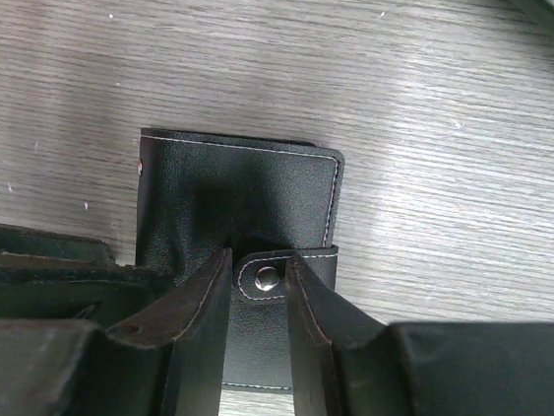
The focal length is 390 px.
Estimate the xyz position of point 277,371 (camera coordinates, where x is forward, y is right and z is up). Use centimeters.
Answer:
(16.5, 0.0, -7.1)

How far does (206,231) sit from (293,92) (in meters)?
0.066

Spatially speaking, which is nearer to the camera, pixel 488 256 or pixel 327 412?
pixel 327 412

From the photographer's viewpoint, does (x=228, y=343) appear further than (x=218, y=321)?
Yes

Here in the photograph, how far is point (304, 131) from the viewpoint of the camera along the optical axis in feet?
0.520

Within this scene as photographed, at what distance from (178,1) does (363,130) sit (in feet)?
0.292

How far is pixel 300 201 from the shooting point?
148 millimetres

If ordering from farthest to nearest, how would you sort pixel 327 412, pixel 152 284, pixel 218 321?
pixel 152 284 > pixel 218 321 > pixel 327 412

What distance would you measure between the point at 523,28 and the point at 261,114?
105 millimetres

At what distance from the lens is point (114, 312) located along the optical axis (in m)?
0.119

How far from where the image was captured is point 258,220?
5.87 inches

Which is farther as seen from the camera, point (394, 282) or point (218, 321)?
point (394, 282)

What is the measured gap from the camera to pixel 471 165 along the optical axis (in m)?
0.160

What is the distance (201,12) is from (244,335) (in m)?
0.131

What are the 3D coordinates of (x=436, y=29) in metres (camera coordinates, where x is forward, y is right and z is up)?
(0.151, 0.061, 0.069)

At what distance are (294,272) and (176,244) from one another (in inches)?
2.16

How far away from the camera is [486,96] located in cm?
15.5

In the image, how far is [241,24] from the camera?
15.1 cm

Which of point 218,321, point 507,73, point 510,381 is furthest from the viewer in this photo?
point 507,73

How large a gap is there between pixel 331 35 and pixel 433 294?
0.384 ft

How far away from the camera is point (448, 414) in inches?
1.18

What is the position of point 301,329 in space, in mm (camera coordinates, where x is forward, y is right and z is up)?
(89, 6, -28)

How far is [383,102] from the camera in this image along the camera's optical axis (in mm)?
156
